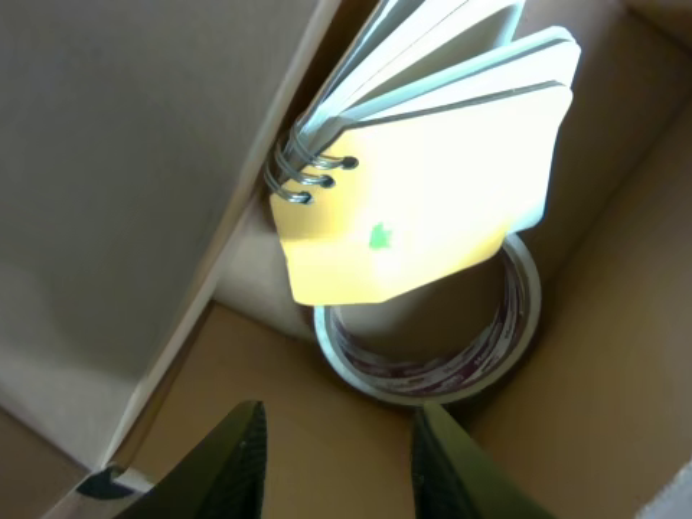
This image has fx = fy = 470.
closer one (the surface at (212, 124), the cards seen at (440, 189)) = the surface at (212, 124)
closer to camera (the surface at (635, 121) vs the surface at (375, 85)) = the surface at (375, 85)
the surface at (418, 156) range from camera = 11.6 cm
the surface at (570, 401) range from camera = 16.7 cm
